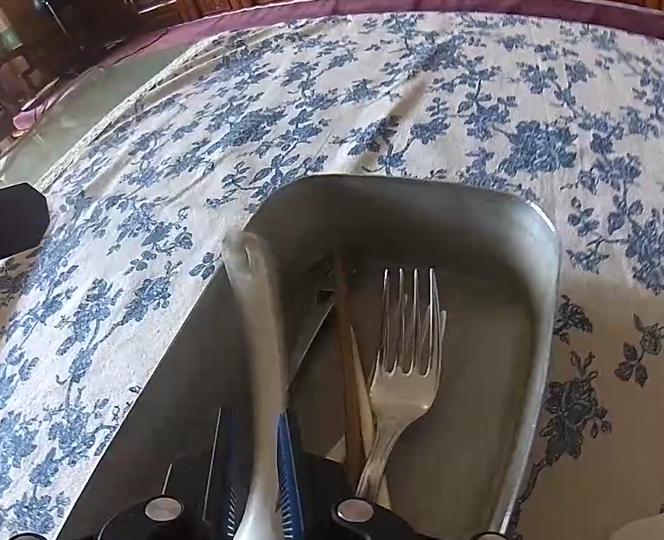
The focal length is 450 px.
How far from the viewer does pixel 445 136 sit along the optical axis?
287mm

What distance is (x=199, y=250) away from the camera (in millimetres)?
266

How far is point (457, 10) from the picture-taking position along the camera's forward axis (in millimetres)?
770

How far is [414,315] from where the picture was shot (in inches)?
6.81

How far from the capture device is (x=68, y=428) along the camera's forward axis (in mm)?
195

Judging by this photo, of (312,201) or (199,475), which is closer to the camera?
(199,475)

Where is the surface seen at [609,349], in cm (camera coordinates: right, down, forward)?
(12.3, 3.0, 16.5)

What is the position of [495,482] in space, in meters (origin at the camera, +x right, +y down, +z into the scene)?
(0.062, 0.074, 0.142)

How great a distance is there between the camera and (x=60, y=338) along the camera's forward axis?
9.57 inches

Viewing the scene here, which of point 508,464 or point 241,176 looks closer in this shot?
point 508,464

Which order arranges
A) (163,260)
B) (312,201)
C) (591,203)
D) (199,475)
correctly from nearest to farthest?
(199,475), (312,201), (591,203), (163,260)

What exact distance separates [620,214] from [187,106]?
407 mm

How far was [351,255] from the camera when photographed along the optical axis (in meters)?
0.217

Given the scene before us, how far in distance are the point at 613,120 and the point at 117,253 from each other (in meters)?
0.375

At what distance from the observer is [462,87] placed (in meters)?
0.331

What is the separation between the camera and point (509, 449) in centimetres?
14.8

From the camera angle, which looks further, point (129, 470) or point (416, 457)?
point (416, 457)

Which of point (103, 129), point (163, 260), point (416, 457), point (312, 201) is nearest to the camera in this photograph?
point (416, 457)

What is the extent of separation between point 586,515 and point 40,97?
1.622 metres

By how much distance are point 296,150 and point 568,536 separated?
0.933ft

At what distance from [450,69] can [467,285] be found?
24.8cm

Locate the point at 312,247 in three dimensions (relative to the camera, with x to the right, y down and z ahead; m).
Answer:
(-0.009, -0.010, 0.209)

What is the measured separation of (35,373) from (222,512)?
225 mm
